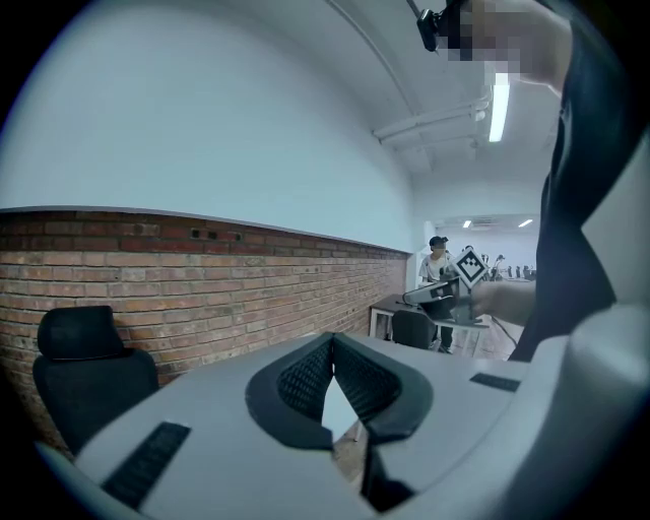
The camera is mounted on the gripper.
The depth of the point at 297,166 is 76.2cm.
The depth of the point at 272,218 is 67.4cm.
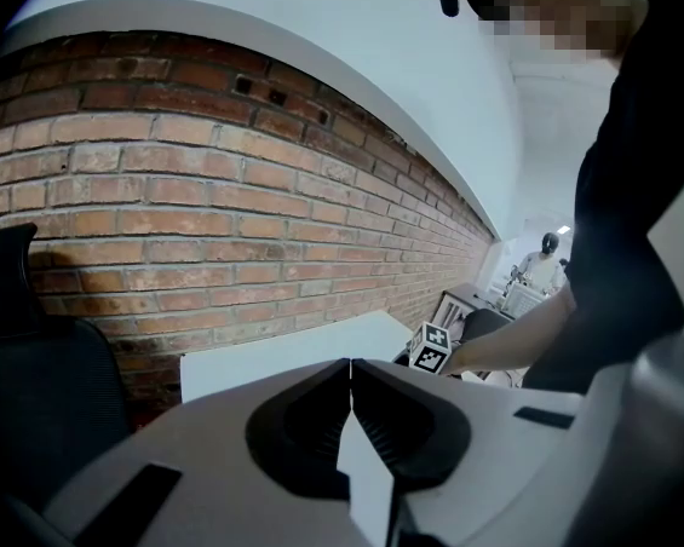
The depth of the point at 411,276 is 95.4cm.
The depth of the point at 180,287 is 32.9cm.
